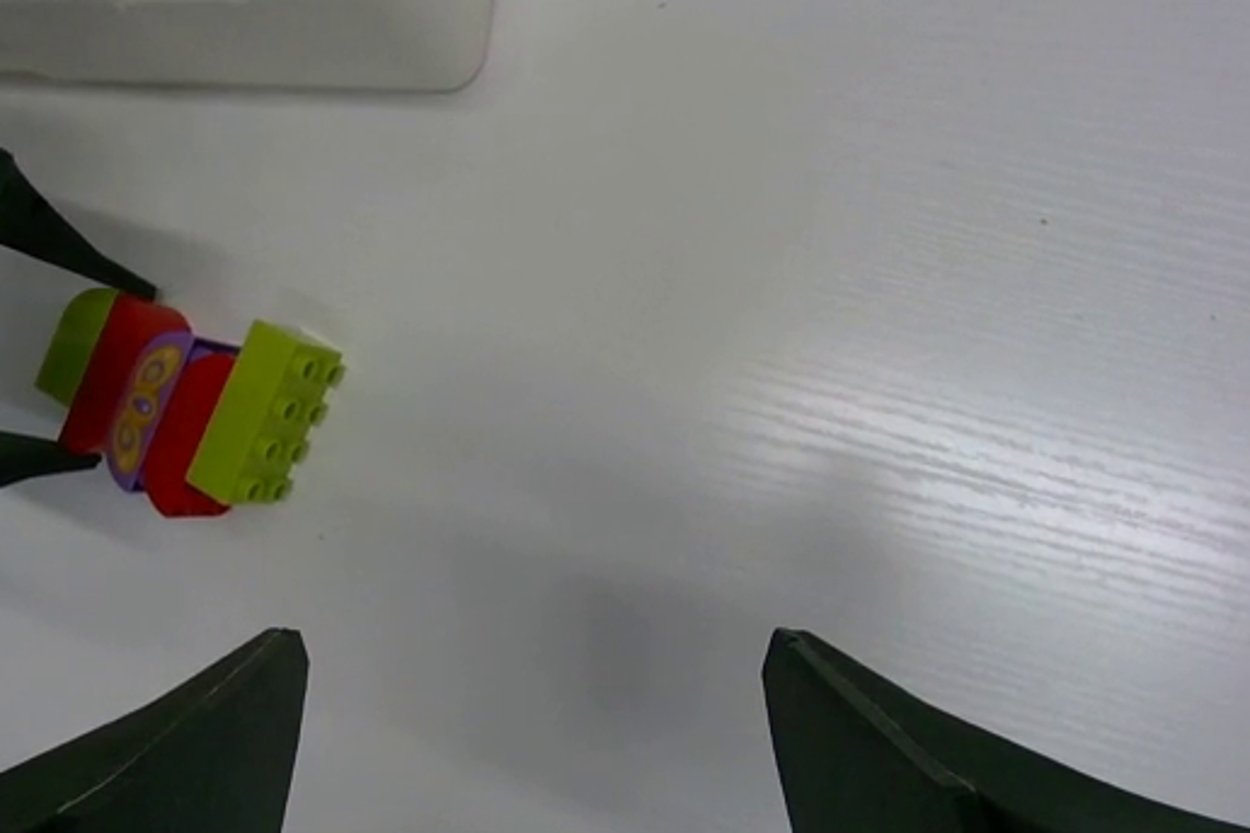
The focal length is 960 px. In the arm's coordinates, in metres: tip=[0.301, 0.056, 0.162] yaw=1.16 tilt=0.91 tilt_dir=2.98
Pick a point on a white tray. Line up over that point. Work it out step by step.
White tray: pixel (245, 30)
Where the gripper would land: (697, 587)
Error right in the picture ≈ -0.128 m
Error up in the picture ≈ 0.174 m
Picture right, in the arm's axes = (cos(yaw), sin(yaw)) = (cos(1.16), sin(1.16)) = (0.399, 0.917)
Picture up, in the arm's axes = (-sin(yaw), cos(yaw)) = (-0.917, 0.399)
Move = error right × picture right + error up × picture up = -0.128 × (0.399, 0.917) + 0.174 × (-0.917, 0.399) = (-0.211, -0.048) m
Goal = tip + move = (0.301, 0.056) + (-0.211, -0.048) = (0.090, 0.008) m
Distance to move = √((-0.211)² + (-0.048)²) = 0.216 m
Lined up already (within 0.02 m)? 0.216 ≥ 0.02, so no
